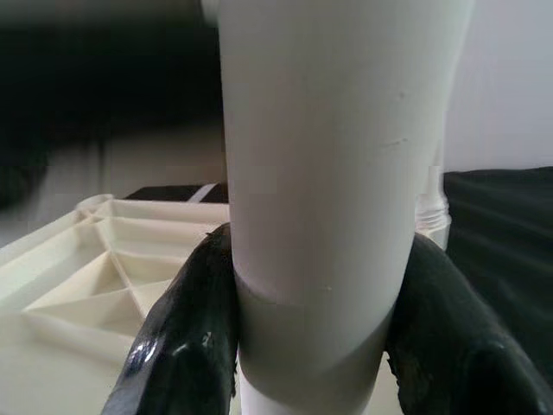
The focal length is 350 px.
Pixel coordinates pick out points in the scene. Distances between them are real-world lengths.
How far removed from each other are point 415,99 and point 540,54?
50.2cm

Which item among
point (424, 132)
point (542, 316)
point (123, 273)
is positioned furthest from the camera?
point (123, 273)

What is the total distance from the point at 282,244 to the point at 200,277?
19 mm

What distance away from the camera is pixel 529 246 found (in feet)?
1.013

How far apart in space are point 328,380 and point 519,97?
1.667ft

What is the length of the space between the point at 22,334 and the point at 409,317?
1.024ft

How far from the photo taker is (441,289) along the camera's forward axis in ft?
0.201

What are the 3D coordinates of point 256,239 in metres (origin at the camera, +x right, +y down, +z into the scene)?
(-0.003, 0.007, 0.060)

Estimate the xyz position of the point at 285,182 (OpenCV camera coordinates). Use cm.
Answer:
(0.2, -0.3, 5.5)

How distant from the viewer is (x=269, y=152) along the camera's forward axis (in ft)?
0.179

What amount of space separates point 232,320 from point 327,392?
25 mm

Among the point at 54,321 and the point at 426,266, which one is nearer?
the point at 426,266

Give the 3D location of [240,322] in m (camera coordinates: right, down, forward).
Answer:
(-0.007, 0.025, 0.072)

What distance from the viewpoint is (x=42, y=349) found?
9.83 inches

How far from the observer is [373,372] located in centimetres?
7.3

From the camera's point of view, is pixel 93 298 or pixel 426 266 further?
pixel 93 298

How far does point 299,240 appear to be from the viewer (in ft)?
0.185

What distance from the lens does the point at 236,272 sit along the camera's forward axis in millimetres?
69

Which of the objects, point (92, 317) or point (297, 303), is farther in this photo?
point (92, 317)

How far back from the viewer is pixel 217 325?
2.35 inches

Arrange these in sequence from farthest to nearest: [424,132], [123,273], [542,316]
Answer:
[123,273], [542,316], [424,132]

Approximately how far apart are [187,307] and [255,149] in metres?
0.030

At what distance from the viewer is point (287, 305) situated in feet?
0.202
